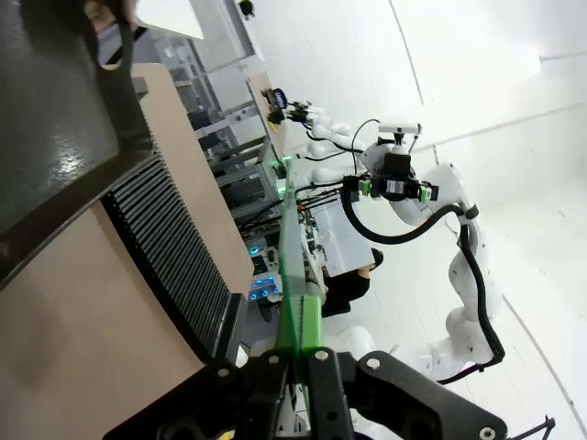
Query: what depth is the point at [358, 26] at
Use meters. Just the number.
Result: 3.42
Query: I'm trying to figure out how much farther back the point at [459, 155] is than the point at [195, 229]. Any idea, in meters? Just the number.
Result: 3.60
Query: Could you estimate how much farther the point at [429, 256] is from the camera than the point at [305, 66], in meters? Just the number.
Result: 0.74
